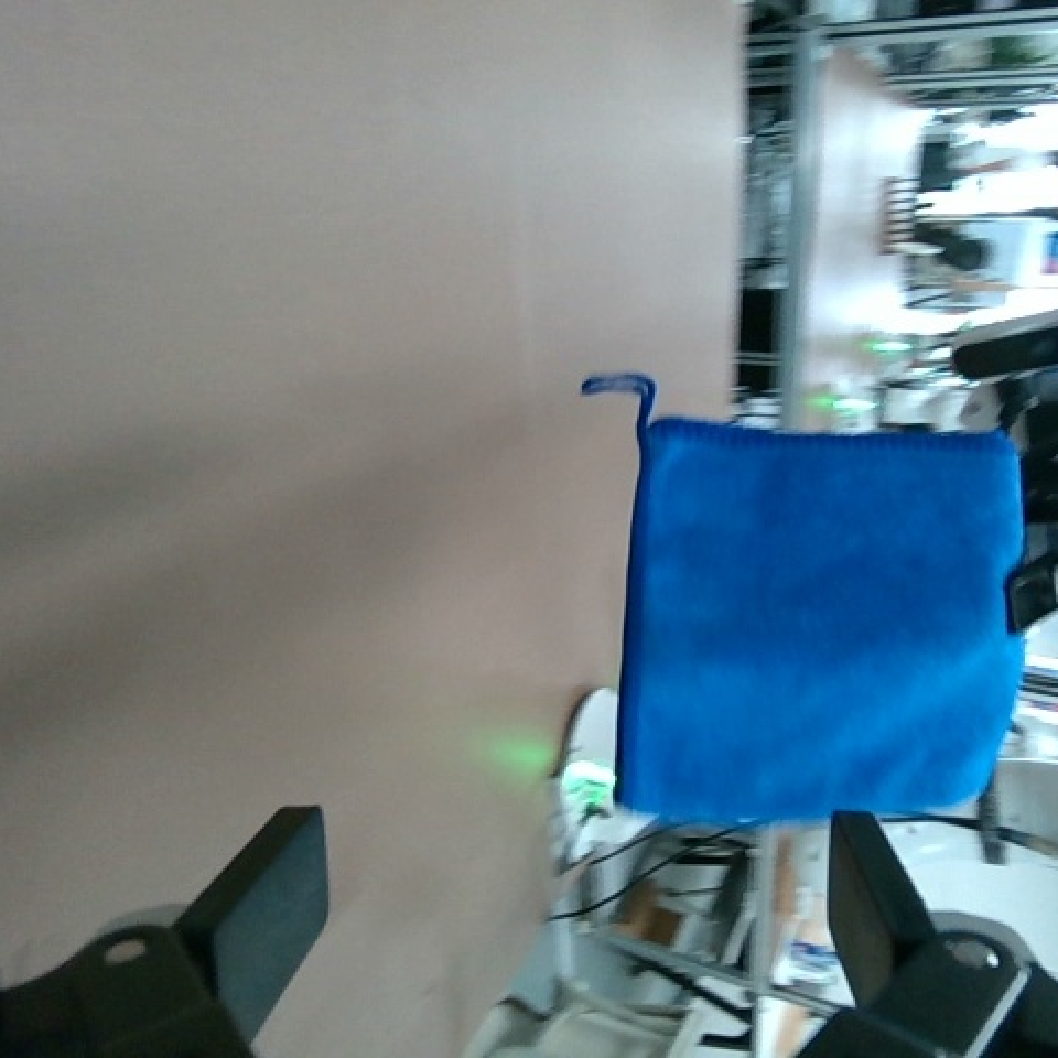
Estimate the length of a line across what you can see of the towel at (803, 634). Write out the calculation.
True size: about 14.4 cm
Endpoints: (803, 435), (803, 821)
Size in the image = 821 - 435 = 386 px
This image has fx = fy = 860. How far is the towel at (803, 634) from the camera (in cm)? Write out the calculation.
Distance = focal length * true size / size in the image = 860 * 14.4 / 386 = 32.1 cm
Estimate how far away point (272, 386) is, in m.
0.550
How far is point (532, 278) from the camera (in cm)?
84.0
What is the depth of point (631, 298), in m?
1.077
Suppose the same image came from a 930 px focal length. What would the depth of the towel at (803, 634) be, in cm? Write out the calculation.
Distance = focal length * true size / size in the image = 930 * 14.4 / 386 = 34.7 cm
